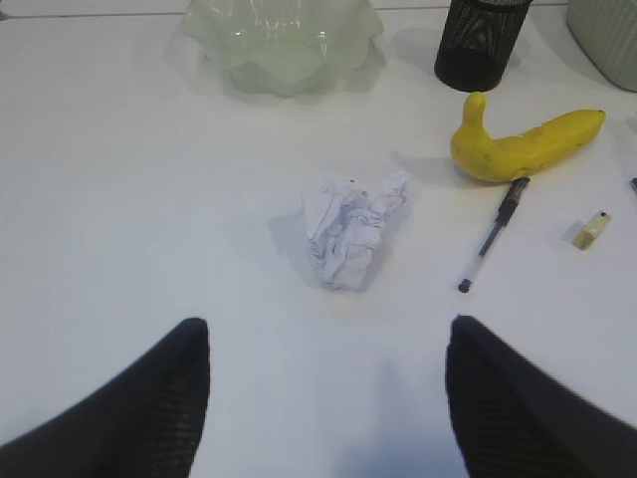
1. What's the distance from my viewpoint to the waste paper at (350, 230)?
377 millimeters
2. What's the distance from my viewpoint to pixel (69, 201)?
439 millimeters
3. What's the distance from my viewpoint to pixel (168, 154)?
482 millimeters
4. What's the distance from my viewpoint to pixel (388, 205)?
392 millimeters
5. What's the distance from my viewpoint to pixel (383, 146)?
503 millimeters
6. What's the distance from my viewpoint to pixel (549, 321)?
388 millimeters
